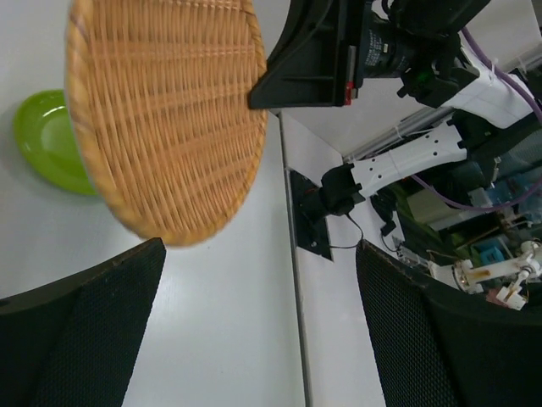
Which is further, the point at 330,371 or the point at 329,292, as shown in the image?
the point at 329,292

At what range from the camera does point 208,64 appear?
0.749 feet

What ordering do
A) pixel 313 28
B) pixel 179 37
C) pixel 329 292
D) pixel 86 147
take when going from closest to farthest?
pixel 86 147
pixel 179 37
pixel 313 28
pixel 329 292

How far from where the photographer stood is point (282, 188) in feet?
2.38

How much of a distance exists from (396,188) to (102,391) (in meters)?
4.50

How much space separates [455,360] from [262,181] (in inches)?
24.75

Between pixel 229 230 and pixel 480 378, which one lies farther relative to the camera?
pixel 229 230

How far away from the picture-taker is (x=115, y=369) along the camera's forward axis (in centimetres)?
10.4

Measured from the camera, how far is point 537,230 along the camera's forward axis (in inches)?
164.59

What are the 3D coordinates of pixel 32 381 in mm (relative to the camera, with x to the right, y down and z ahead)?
(-50, 37, 69)

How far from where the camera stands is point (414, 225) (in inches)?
162.07

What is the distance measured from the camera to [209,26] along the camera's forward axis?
220 millimetres

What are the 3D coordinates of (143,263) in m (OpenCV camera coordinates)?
(-0.048, 0.021, 0.125)

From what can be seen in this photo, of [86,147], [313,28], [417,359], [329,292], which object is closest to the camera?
[417,359]

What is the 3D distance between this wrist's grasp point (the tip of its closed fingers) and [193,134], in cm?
11.4

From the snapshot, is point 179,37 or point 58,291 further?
point 179,37

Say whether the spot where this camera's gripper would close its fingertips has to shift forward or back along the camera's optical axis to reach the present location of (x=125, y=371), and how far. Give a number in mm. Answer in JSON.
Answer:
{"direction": "back", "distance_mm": 39}

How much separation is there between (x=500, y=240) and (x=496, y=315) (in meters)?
5.37

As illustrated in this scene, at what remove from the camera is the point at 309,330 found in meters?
0.59

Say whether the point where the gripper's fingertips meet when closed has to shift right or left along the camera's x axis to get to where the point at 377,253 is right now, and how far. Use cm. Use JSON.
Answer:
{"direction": "right", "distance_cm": 4.5}

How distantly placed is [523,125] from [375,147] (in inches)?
19.81

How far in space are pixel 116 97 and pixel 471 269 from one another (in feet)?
4.04

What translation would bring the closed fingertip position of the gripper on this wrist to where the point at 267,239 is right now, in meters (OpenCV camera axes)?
(-0.001, 0.045, 0.472)

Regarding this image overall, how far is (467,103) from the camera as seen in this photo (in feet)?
1.44

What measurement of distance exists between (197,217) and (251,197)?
1.348 feet

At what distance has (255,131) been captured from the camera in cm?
28.1

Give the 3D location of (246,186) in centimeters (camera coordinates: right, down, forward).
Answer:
(-2.1, -1.6, 27.4)
